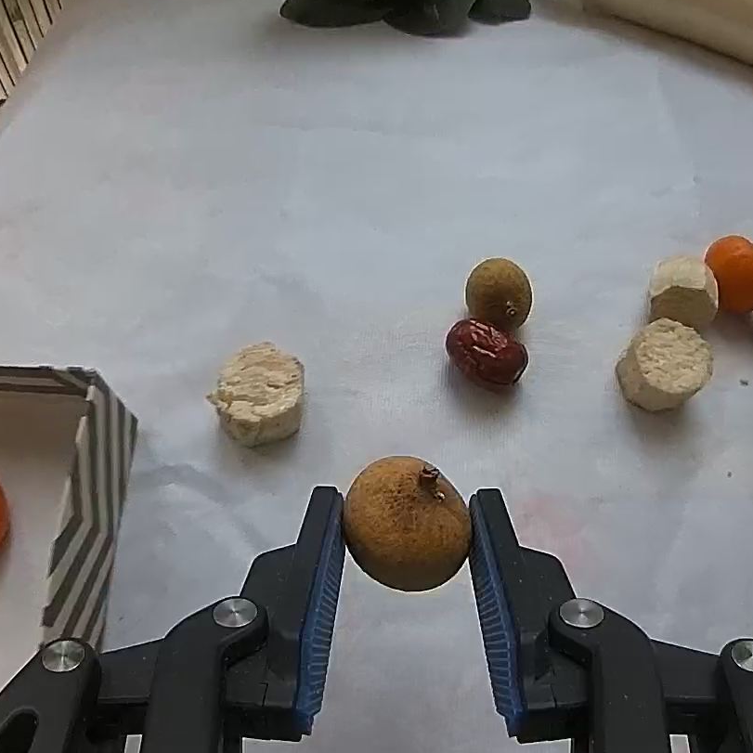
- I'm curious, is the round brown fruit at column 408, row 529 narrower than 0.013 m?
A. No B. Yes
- A.
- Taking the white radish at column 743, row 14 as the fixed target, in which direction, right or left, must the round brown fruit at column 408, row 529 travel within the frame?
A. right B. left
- A.
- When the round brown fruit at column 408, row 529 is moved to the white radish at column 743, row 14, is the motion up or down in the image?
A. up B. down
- A.
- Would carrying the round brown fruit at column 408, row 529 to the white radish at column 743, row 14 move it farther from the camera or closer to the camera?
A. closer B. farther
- B.
